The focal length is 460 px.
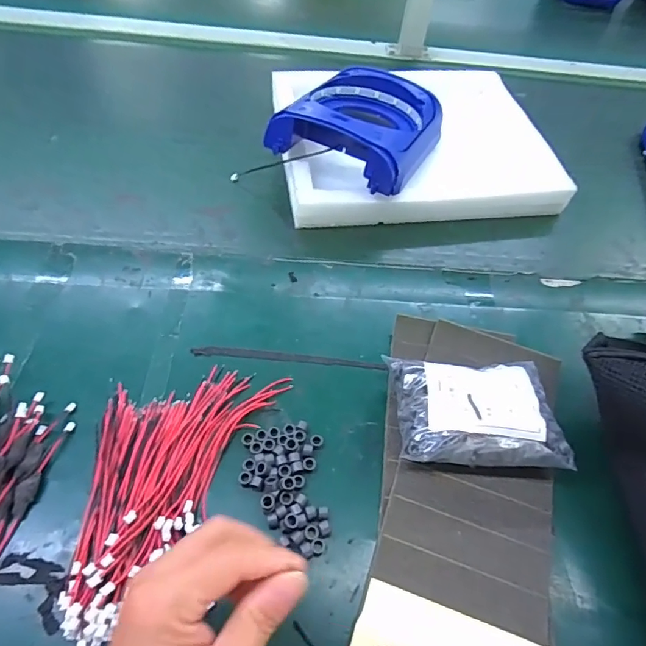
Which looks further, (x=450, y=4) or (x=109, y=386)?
(x=450, y=4)

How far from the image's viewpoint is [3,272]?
461mm

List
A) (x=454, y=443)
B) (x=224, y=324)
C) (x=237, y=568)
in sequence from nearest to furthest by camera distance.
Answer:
(x=237, y=568), (x=454, y=443), (x=224, y=324)

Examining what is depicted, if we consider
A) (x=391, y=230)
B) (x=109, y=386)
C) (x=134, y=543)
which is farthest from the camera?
(x=391, y=230)

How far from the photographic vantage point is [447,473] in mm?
371

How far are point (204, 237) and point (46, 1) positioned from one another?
902mm

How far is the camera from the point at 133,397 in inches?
15.52

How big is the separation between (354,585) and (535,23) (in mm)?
1275

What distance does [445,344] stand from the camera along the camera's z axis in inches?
17.41

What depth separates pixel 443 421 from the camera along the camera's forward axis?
349mm

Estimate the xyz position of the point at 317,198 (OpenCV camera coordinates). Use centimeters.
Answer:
(-0.6, -13.9, 51.1)

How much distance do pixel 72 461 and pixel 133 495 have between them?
67 millimetres

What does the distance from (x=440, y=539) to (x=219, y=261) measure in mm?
339

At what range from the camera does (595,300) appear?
49.8 cm

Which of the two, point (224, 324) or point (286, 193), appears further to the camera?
point (286, 193)

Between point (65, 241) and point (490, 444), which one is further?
point (65, 241)

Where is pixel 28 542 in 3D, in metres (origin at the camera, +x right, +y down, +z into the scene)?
(-0.205, 0.153, 0.324)

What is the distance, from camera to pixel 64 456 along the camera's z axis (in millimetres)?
362

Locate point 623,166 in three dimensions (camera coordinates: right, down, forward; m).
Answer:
(0.443, -0.231, 0.673)

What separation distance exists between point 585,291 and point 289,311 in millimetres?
328

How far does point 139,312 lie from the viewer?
1.463ft

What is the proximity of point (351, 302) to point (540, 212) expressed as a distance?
298mm

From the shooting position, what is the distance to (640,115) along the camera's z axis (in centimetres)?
74.6
